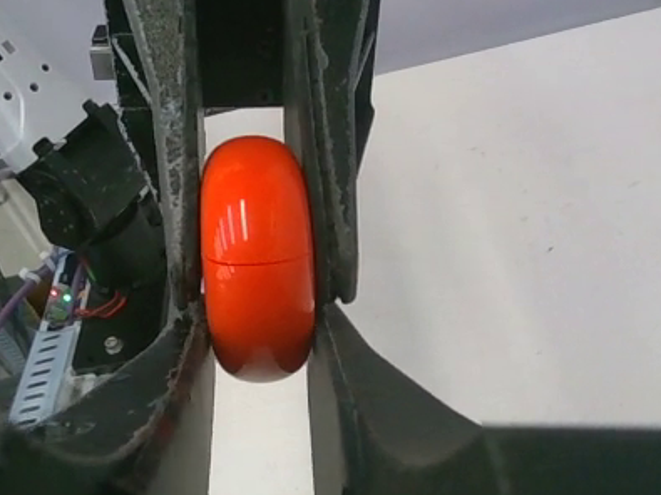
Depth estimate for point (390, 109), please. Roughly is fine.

~63cm

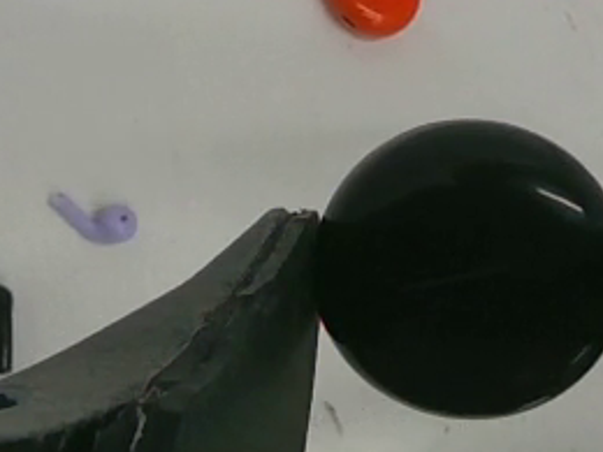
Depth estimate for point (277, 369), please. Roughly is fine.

~12cm

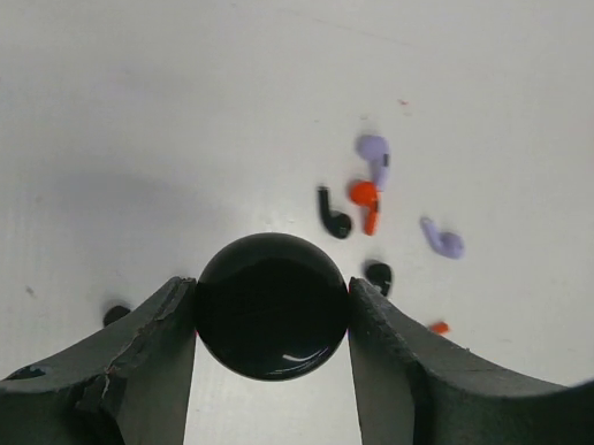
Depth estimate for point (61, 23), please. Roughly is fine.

~22cm

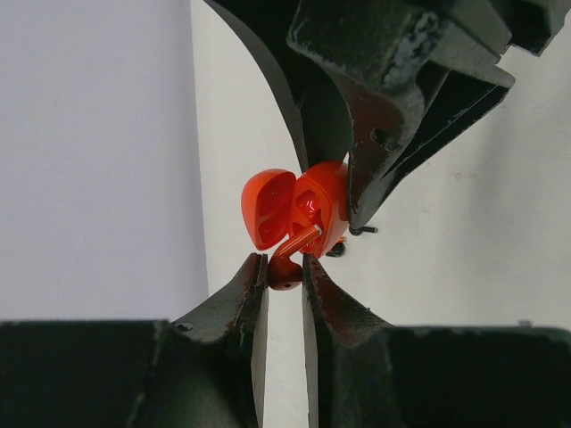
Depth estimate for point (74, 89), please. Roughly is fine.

~54cm

